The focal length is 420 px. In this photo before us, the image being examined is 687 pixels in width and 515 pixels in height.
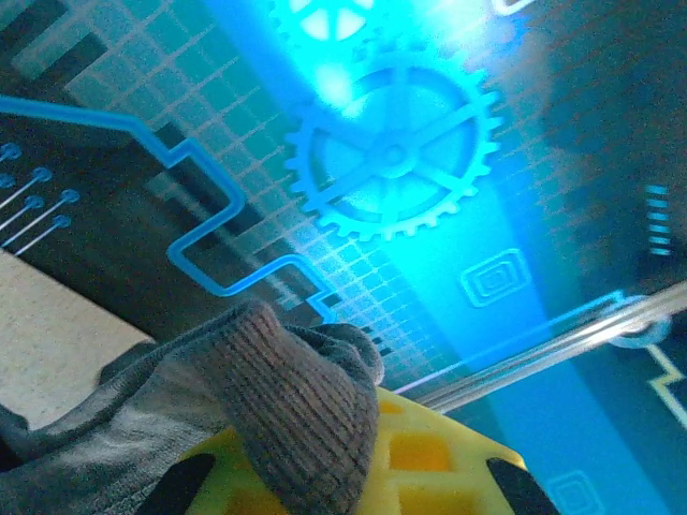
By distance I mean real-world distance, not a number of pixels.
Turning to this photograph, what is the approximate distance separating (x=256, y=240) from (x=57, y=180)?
0.253 metres

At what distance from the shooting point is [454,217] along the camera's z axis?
63.9 centimetres

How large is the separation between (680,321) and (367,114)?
0.764m

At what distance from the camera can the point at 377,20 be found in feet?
1.461

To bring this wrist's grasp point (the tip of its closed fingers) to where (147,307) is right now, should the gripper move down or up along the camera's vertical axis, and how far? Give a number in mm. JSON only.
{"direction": "down", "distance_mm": 45}

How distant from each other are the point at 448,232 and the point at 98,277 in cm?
52.7

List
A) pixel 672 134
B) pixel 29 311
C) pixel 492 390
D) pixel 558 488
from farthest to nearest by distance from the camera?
pixel 492 390
pixel 558 488
pixel 672 134
pixel 29 311

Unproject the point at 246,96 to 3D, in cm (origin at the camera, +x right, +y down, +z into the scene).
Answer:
(-11.1, -18.4, 47.5)

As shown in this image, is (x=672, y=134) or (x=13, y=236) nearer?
(x=13, y=236)

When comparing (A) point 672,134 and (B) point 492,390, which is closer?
(A) point 672,134

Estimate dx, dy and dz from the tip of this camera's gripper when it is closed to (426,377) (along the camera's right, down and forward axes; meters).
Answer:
(0.182, 0.230, 0.825)

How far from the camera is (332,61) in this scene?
0.465 metres

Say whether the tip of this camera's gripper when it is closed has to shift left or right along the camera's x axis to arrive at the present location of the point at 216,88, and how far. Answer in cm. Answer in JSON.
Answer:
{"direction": "left", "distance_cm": 14.3}

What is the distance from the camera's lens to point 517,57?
0.494m

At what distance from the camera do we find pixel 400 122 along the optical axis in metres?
0.526

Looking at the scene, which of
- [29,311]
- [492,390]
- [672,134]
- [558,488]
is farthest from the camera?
[492,390]

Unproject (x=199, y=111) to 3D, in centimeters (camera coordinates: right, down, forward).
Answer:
(-16.5, -16.7, 47.6)

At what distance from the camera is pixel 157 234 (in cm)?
57.1

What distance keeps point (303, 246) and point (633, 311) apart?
2.296 feet

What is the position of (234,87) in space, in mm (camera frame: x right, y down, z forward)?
(-122, -190, 466)

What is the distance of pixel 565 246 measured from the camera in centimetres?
71.9

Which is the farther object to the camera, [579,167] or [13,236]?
[579,167]

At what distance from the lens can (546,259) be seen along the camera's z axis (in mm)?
732

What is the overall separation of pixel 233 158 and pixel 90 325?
0.328 m

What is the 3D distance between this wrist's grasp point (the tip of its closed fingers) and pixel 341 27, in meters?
0.449

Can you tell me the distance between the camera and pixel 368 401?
0.071m

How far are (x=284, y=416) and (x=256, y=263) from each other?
0.586 m
